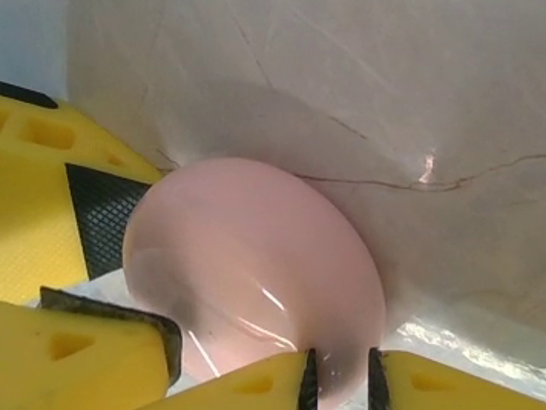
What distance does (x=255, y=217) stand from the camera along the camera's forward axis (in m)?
0.10

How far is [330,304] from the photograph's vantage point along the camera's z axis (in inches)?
3.67

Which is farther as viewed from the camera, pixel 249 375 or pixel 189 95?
pixel 189 95

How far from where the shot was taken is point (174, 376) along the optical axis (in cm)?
10.0

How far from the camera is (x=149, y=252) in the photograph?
109mm

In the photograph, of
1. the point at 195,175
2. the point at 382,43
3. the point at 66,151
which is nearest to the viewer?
the point at 382,43

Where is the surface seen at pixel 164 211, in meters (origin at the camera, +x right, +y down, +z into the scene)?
(-0.018, 0.001, 0.105)

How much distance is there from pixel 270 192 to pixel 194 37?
3.1 centimetres

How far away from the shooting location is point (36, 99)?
0.14 m

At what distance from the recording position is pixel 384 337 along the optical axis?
11.0 cm

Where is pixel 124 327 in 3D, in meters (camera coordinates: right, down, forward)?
(-0.022, 0.018, 0.093)

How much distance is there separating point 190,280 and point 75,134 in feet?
0.15

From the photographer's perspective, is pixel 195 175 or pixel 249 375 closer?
pixel 249 375

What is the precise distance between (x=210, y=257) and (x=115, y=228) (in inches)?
1.52

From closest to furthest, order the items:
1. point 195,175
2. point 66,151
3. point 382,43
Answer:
point 382,43
point 195,175
point 66,151

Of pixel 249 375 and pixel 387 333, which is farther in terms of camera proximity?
pixel 387 333

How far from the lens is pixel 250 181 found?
99 millimetres

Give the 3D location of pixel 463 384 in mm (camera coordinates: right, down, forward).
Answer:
(24, 23, 76)

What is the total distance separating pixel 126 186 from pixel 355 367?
58 mm

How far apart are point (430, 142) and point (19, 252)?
90 mm

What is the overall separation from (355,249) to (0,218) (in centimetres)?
7.3

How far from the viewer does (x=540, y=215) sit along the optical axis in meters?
0.08

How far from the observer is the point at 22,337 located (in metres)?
0.09
